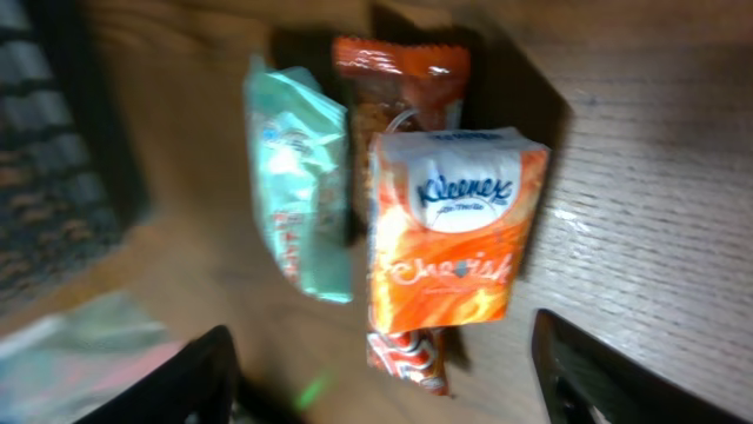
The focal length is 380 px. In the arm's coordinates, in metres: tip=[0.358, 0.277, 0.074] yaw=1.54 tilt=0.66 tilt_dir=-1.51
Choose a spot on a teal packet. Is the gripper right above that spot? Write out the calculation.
Teal packet: at (297, 139)
Going straight down, the gripper lands at: (456, 267)
Error right in the image ≈ -0.073 m
Error up in the image ≈ 0.030 m
Image right, in the arm's axes = (cos(yaw), sin(yaw)) = (cos(1.54), sin(1.54)) = (0.031, 1.000)
Image up, in the arm's axes = (-sin(yaw), cos(yaw)) = (-1.000, 0.031)
Move = error right × image right + error up × image up = -0.073 × (0.031, 1.000) + 0.030 × (-1.000, 0.031) = (-0.032, -0.072) m
Target = tip + move = (0.358, 0.277) + (-0.032, -0.072) = (0.326, 0.205) m
Distance to move = √((-0.032)² + (-0.072)²) = 0.079 m
Lined up (within 0.02 m)? 0.079 ≥ 0.02, so no
